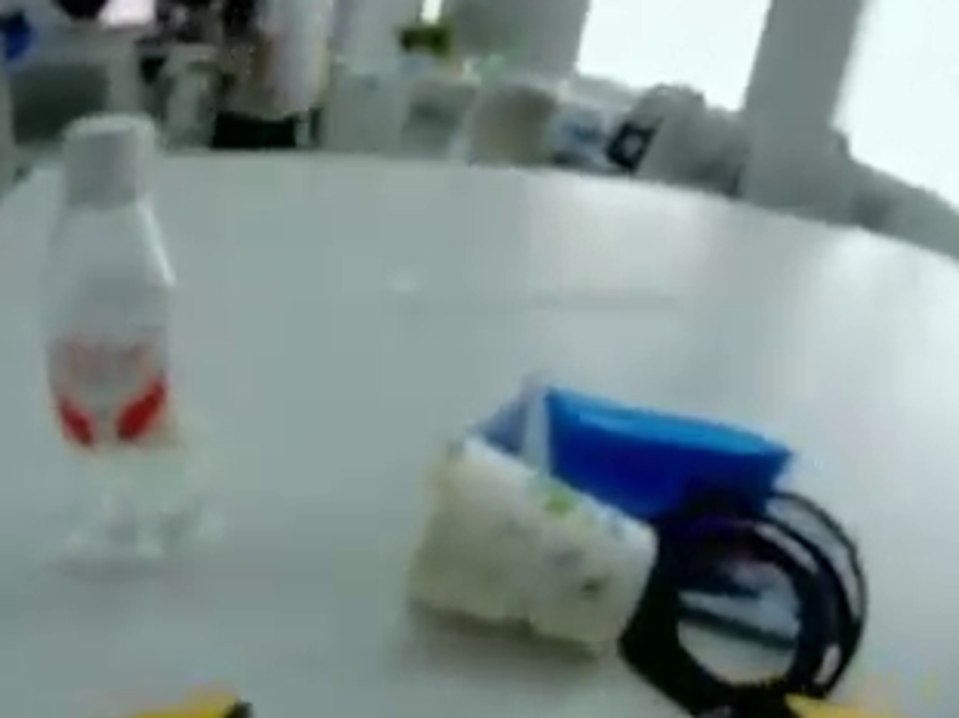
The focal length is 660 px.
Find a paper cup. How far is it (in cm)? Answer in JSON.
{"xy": [519, 550], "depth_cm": 22.0}
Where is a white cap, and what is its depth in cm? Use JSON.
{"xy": [106, 149], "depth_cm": 16.2}
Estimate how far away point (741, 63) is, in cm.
292.2
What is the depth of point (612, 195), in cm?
106.2
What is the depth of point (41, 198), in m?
0.61
